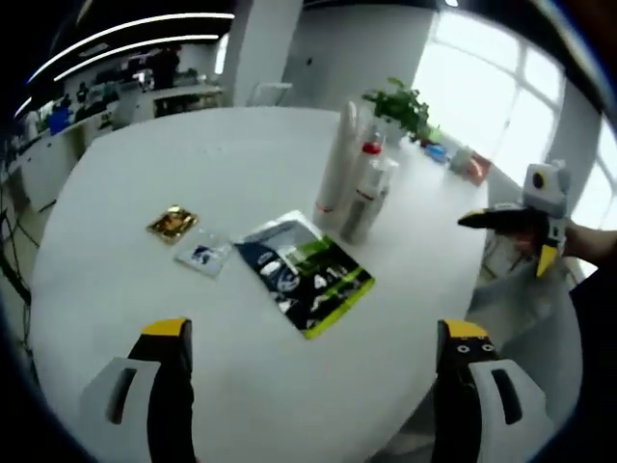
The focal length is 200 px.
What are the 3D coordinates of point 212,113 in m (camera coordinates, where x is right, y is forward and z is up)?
(-0.448, 0.724, 0.522)

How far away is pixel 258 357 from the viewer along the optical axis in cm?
15.8

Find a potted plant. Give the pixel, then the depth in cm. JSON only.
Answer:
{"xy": [400, 104], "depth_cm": 76.0}

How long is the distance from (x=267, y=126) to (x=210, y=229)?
543 mm

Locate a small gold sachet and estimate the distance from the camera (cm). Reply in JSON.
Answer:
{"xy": [173, 223], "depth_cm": 24.5}

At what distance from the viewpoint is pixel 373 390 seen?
15.0cm

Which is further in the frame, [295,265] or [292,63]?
[292,63]

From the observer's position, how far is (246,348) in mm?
161

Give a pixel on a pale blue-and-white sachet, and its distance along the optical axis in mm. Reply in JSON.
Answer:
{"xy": [203, 256], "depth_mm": 223}

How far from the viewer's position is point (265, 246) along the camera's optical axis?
25.5 cm

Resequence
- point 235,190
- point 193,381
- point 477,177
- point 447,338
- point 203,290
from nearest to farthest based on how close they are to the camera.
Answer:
point 447,338
point 193,381
point 203,290
point 235,190
point 477,177

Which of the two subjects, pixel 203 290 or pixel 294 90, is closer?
pixel 203 290

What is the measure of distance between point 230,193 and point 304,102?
10.920ft

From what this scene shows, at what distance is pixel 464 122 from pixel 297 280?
248.7 centimetres

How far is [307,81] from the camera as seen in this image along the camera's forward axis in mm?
2702

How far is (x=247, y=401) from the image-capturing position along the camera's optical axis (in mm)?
123

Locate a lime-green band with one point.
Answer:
(339, 309)

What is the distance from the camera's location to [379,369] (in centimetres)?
16.7

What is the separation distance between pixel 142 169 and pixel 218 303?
1.251 ft

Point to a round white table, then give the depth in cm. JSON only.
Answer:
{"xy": [145, 193], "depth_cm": 27.4}

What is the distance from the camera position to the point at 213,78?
2.98 metres

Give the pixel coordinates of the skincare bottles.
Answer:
(357, 183)

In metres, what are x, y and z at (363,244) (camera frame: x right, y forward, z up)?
(0.077, 0.305, -0.021)
